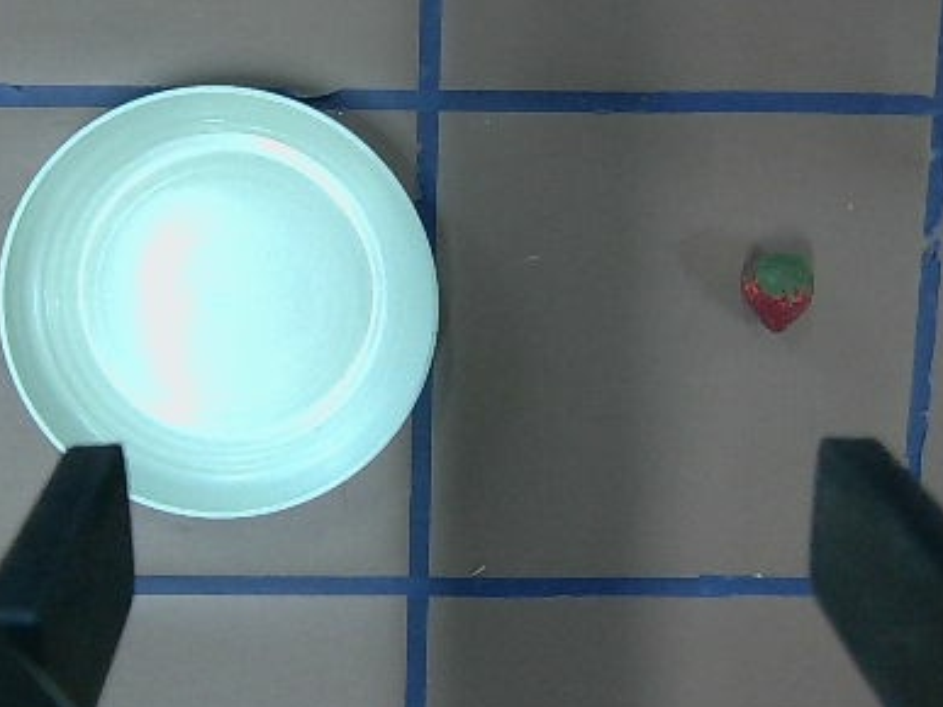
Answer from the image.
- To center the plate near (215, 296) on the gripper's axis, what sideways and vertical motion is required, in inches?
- left by 3.9 inches, then down by 3.4 inches
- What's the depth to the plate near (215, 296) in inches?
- about 20.7 inches
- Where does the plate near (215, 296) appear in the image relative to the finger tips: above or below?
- above
